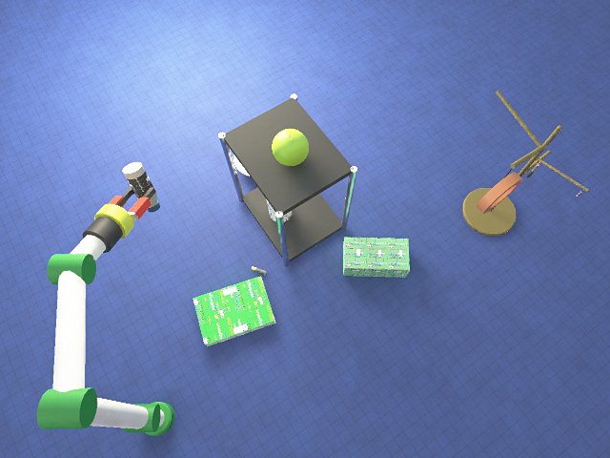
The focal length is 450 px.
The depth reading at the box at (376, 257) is 1.19 metres.
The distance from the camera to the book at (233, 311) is 1.17 metres.
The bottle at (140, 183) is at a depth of 0.98 metres.
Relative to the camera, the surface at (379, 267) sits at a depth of 1.18 metres.
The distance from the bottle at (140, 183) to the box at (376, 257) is 0.61 metres.
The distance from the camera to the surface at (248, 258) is 1.26 metres.
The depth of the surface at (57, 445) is 1.08 metres.
